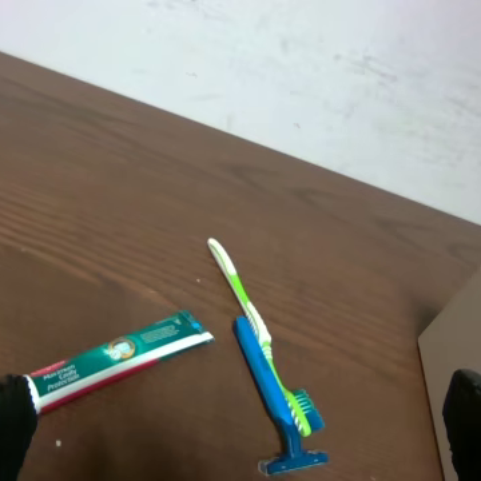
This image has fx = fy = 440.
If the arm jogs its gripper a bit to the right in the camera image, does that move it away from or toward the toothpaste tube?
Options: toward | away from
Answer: away from
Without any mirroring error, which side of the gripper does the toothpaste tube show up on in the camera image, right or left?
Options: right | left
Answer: left
